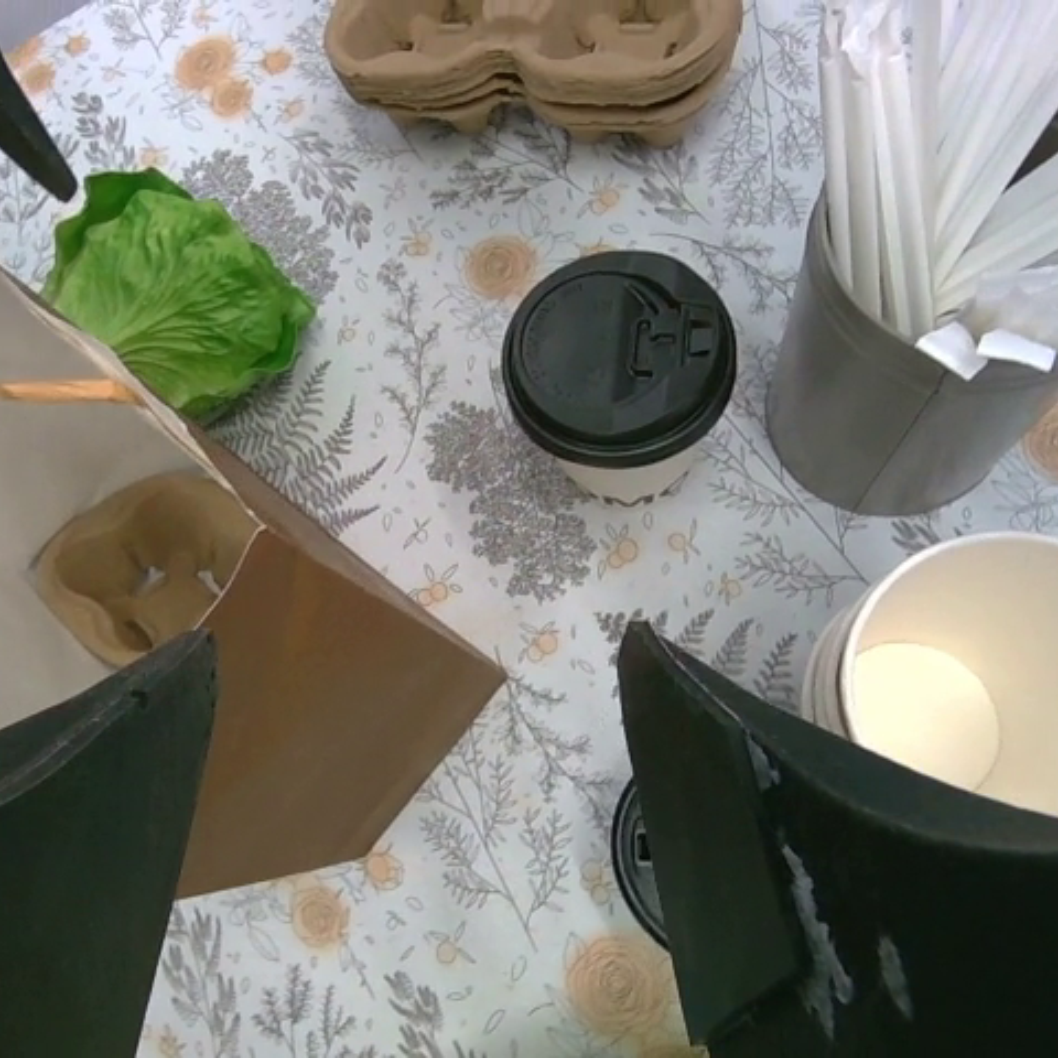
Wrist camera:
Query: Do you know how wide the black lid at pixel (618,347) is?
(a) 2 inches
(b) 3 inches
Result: (b) 3 inches
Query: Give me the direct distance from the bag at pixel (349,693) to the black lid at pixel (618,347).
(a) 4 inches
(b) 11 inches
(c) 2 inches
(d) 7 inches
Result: (d) 7 inches
